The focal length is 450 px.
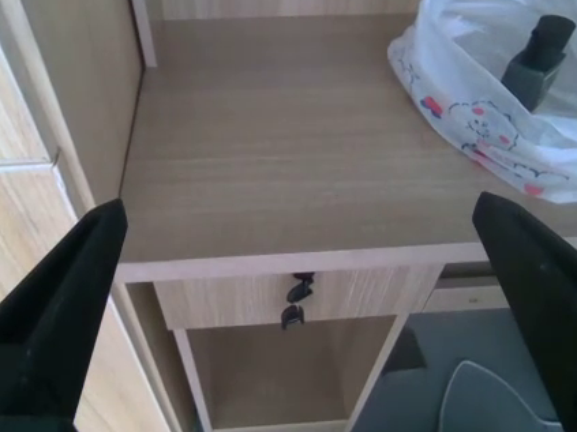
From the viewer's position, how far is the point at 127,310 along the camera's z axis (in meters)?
0.46

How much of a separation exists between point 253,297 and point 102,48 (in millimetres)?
286

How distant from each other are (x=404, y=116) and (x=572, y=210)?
0.672 feet

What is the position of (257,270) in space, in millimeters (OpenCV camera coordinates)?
(-29, 52, 415)

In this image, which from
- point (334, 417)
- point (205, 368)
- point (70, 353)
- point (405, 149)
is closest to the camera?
point (70, 353)

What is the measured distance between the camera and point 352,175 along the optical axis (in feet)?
1.58

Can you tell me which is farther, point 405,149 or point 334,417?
point 334,417

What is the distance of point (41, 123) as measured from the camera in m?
0.29

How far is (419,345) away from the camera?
3.711ft

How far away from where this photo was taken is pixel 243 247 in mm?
407

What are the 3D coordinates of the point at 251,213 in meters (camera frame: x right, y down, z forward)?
(-0.036, -0.002, 0.435)

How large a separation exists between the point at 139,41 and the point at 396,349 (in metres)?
0.91

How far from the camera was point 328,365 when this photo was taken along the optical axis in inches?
36.50

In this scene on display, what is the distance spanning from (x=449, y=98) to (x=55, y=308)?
47.5 cm

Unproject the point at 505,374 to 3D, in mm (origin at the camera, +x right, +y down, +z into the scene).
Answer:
(525, 385, 1103)

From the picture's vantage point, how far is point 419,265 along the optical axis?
46.0 cm

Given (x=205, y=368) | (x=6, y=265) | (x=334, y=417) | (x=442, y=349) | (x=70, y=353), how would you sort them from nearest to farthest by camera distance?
1. (x=70, y=353)
2. (x=6, y=265)
3. (x=205, y=368)
4. (x=334, y=417)
5. (x=442, y=349)

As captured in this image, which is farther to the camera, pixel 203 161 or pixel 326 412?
pixel 326 412

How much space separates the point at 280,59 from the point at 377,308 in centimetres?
36.5

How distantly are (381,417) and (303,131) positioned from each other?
2.520ft

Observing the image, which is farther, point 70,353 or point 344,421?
point 344,421

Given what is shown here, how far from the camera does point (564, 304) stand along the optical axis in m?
0.10

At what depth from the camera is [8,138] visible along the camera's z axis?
28.6 cm
